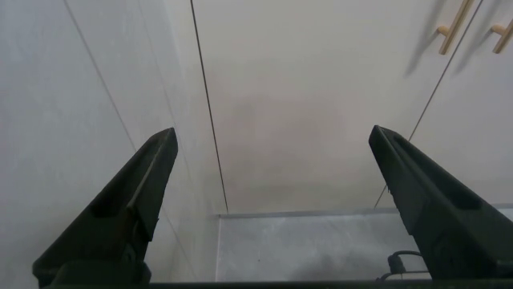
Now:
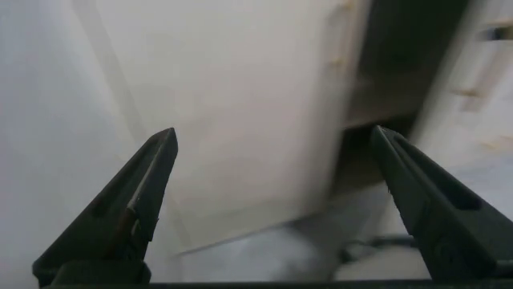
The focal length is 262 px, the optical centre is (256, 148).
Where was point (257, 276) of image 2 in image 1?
[290, 259]
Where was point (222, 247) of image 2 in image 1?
[260, 222]
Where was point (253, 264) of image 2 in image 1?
[288, 246]
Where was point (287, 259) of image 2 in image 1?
[325, 250]
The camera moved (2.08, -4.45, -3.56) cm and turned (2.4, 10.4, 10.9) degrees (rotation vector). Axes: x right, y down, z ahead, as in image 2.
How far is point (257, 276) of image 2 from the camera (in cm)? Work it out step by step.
Match in image 1: (290, 259)
Lens distortion: small
Without the rotation = (290, 259) rotated by (-2.4, -10.4, -10.9) degrees = (264, 266)
Disparity in y = 266 - 276 = -10 px
Pixels from centre = 266 - 148 = 118 px
Depth = (focal length * move down - pixels from centre * move ahead) / disparity = (262 * (-4.45) - 118 * (-3.56)) / (-10) = (-1165.9 - (-420.08)) / (-10) = -745.82 / (-10) = 74.6 cm
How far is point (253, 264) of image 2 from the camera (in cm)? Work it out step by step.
Match in image 1: (288, 246)
Lens distortion: small
Without the rotation = (288, 246) rotated by (-2.4, -10.4, -10.9) degrees = (260, 254)
Disparity in y = 254 - 264 = -10 px
Pixels from centre = 254 - 148 = 106 px
Depth = (focal length * move down - pixels from centre * move ahead) / disparity = (262 * (-4.45) - 106 * (-3.56)) / (-10) = (-1165.9 - (-377.36)) / (-10) = -788.54 / (-10) = 78.9 cm
